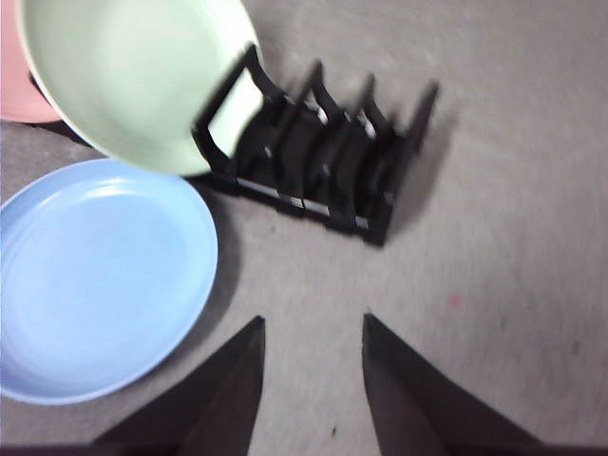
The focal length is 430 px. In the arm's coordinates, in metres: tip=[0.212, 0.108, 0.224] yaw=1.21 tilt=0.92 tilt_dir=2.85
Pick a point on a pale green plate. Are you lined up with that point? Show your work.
Pale green plate: at (127, 70)
Spot straight below the gripper: (338, 423)
Offset right in the picture ~ -0.159 m
Offset up in the picture ~ 0.249 m
Picture right, in the arm's axes = (cos(yaw), sin(yaw)) = (cos(1.21), sin(1.21)) = (0.353, 0.936)
Picture up, in the arm's axes = (-sin(yaw), cos(yaw)) = (-0.936, 0.353)
Move = offset right * picture right + offset up * picture up = -0.159 * (0.353, 0.936) + 0.249 * (-0.936, 0.353) = (-0.289, -0.061) m
New position = tip + move = (0.212, 0.108) + (-0.289, -0.061) = (-0.077, 0.047) m
Distance to move = sqrt((-0.289)**2 + (-0.061)**2) = 0.295 m
Lined up (within 0.02 m)? 0.295 >= 0.02, so no
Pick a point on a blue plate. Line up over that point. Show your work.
Blue plate: at (110, 241)
Spot straight below the gripper: (338, 423)
Offset right in the picture ~ -0.184 m
Offset up in the picture ~ 0.137 m
Picture right, in the arm's axes = (cos(yaw), sin(yaw)) = (cos(1.21), sin(1.21)) = (0.353, 0.936)
Picture up, in the arm's axes = (-sin(yaw), cos(yaw)) = (-0.936, 0.353)
Move = offset right * picture right + offset up * picture up = -0.184 * (0.353, 0.936) + 0.137 * (-0.936, 0.353) = (-0.193, -0.124) m
New position = tip + move = (0.212, 0.108) + (-0.193, -0.124) = (0.019, -0.016) m
Distance to move = sqrt((-0.193)**2 + (-0.124)**2) = 0.229 m
Lined up already (within 0.02 m)? 0.229 >= 0.02, so no
